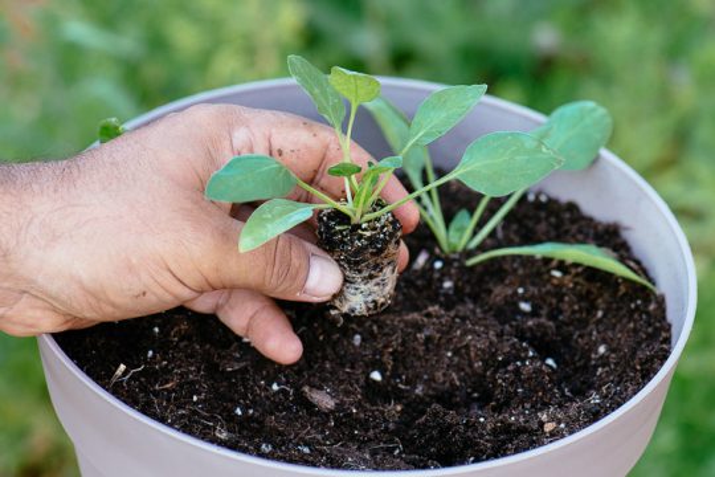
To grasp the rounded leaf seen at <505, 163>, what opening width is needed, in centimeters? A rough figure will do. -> Approx. 3 cm
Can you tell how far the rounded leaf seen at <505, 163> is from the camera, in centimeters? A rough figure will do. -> Approx. 62 cm
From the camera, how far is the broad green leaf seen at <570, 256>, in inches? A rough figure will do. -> Approx. 28 in
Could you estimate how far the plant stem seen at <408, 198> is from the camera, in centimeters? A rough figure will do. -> Approx. 63 cm
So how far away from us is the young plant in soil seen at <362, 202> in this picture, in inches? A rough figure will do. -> Approx. 25 in
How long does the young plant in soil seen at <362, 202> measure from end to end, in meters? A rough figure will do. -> Approx. 0.16 m
